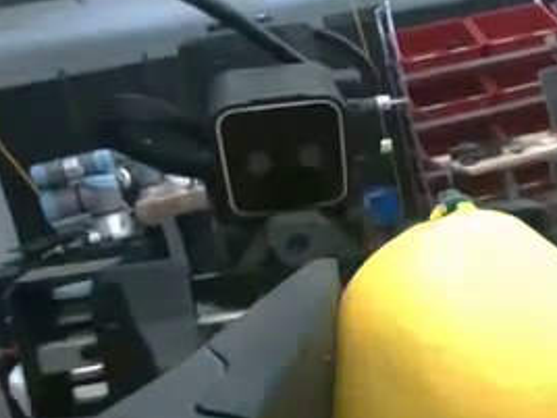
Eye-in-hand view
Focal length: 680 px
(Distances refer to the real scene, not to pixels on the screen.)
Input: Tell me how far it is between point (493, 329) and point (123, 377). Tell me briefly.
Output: Approximately 0.157 m.
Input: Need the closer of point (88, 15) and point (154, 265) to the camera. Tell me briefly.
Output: Point (154, 265), by the look of it.
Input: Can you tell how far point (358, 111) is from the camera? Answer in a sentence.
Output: It's about 0.244 m away.
